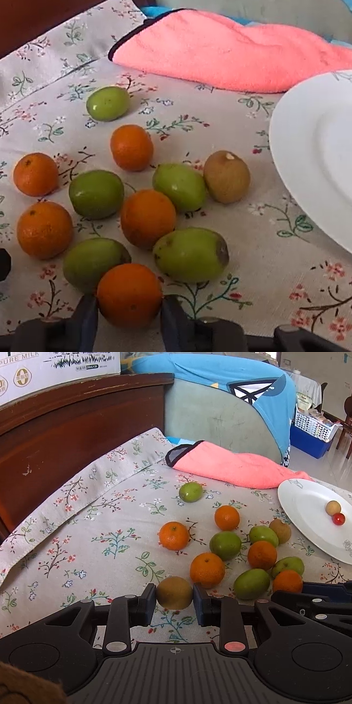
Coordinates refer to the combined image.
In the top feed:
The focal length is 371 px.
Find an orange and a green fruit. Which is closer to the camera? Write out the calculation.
Orange: at (129, 293), depth ~ 14.0 cm
Green fruit: at (93, 259), depth ~ 18.5 cm
Comparison: 14.0 < 18.5
Closer to the camera: orange
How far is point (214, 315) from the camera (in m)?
0.17
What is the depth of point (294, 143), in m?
0.22
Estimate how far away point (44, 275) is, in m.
0.22
